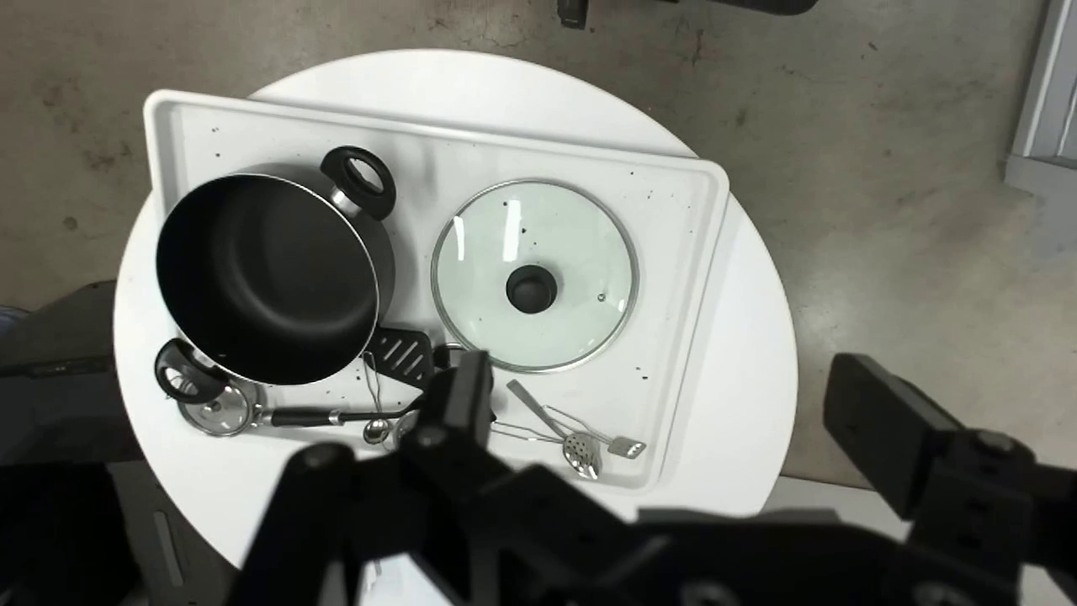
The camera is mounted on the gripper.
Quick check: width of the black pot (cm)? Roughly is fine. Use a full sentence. The black pot measures 26 cm across.
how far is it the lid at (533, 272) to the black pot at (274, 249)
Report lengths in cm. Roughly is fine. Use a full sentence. The actual distance between the lid at (533, 272) and the black pot at (274, 249) is close to 33 cm.
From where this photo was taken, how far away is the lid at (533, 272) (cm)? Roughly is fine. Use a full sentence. From the look of it, the lid at (533, 272) is 71 cm from the camera.
